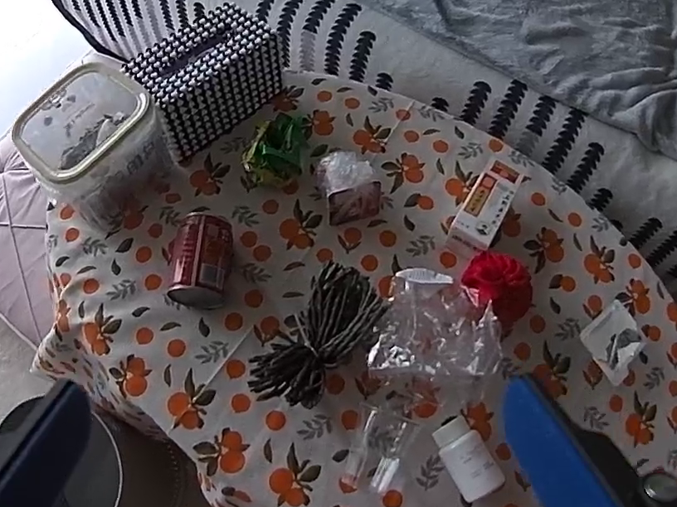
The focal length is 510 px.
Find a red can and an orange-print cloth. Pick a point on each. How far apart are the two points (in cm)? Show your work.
Red can: at (200, 259), depth ≈ 52.1 cm
Orange-print cloth: at (657, 430), depth ≈ 45.6 cm
Offset across the image ≈ 56.0 cm
Depth offset = 52.1 − 45.6 = 6.5 cm
Straight-line distance = √(offset across the image² + depth offset²) = √(56.0² + 6.5²) = 56.4 cm
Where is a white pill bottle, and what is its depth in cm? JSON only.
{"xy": [469, 459], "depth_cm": 43.2}
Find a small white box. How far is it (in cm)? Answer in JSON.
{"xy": [485, 205], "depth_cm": 54.7}
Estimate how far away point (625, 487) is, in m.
0.07
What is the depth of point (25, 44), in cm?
149.8
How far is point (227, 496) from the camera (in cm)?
49.1
